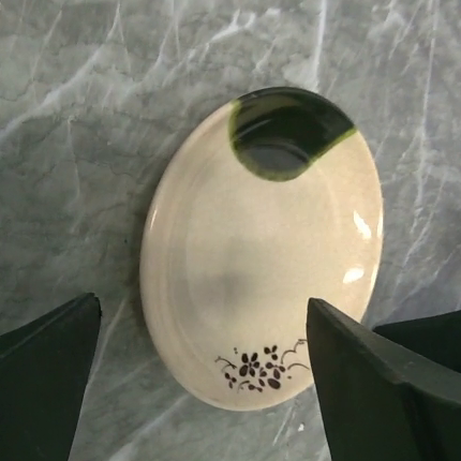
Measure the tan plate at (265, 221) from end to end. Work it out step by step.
True span ≈ 14.8 cm
Opposite edges: (219, 407), (302, 91)
Span in the image = √((302 − 219)² + (407 − 91)²) = 327 px
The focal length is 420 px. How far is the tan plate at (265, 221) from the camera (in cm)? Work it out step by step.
Depth = focal length × true span ÷ span in the image = 420 × 14.8 ÷ 327 = 19.0 cm
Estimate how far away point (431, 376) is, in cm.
7.9
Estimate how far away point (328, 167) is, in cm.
22.0
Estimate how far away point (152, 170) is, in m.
0.17
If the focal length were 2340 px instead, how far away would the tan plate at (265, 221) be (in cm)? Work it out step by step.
Depth = focal length × true span ÷ span in the image = 2340 × 14.8 ÷ 327 = 105.9 cm
